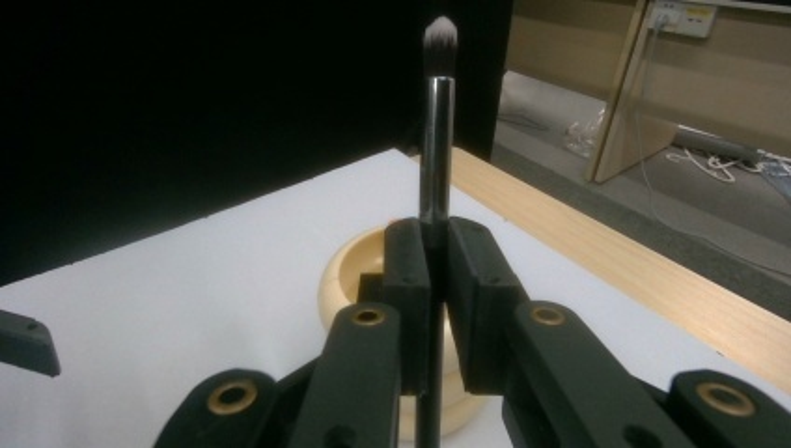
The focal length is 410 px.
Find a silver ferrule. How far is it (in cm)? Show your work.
Pixel: (441, 86)
Opposite edges: (431, 243), (440, 77)
Apparent span = √((440 − 431)² + (243 − 77)²) = 166 px
Physical span ≈ 3.5 cm
Distance from the camera = focal length × physical span / apparent span = 410 × 3.5 / 166 = 8.6 cm
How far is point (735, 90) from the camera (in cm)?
122.1
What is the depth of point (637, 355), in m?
0.281
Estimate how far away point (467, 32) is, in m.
1.259
